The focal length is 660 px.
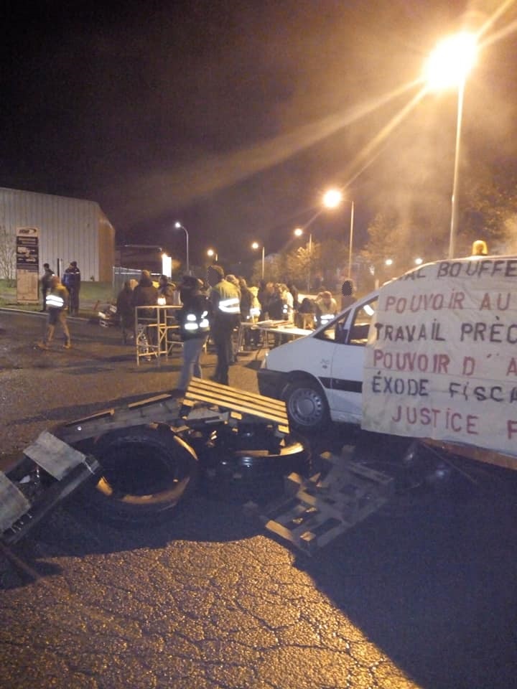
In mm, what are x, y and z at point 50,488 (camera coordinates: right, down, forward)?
(-1453, 1006, 4621)

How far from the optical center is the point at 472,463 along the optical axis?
512 centimetres

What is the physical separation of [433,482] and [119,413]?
2.82m

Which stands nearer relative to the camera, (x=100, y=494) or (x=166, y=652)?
(x=166, y=652)

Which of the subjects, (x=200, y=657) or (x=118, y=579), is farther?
(x=118, y=579)

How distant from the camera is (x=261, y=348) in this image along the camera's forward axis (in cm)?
1639

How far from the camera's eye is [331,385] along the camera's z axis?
26.2ft

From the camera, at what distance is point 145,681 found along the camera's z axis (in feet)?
10.4

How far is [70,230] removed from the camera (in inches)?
1550

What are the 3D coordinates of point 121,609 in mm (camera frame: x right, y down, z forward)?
(-798, 1549, 3859)

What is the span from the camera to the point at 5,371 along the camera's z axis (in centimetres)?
1239

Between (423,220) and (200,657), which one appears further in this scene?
(423,220)

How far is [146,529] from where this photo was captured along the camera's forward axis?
5.03 m

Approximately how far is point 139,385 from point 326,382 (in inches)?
163

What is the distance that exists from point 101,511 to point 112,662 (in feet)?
5.66

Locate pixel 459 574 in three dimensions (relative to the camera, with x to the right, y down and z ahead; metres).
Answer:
(1.35, 1.54, 4.43)

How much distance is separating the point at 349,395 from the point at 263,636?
14.7ft

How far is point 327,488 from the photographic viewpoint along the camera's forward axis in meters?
5.25

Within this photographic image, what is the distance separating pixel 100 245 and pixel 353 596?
128 ft

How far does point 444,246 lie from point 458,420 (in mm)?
23915

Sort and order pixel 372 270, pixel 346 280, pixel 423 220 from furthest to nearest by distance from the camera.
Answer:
pixel 372 270, pixel 423 220, pixel 346 280

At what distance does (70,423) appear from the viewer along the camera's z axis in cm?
581

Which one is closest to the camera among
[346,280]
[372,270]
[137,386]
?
[137,386]
